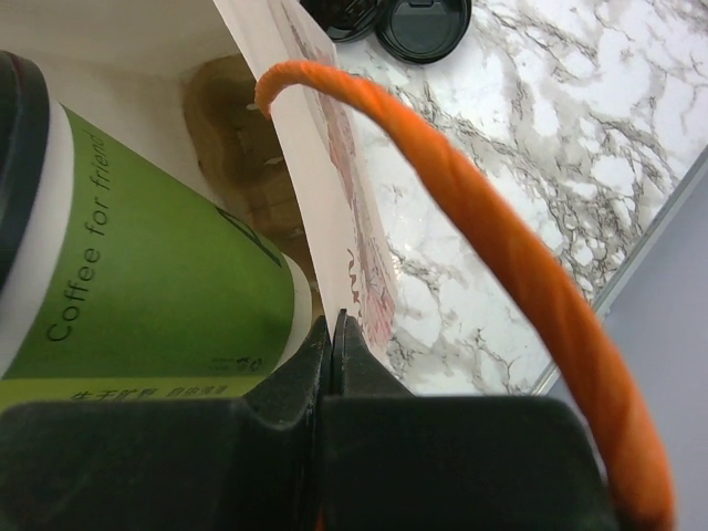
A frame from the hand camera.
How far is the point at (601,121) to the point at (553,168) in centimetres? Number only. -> 8.0
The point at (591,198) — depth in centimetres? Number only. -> 47.7
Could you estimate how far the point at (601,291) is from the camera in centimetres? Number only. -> 48.5
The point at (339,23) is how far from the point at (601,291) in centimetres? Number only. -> 39.7
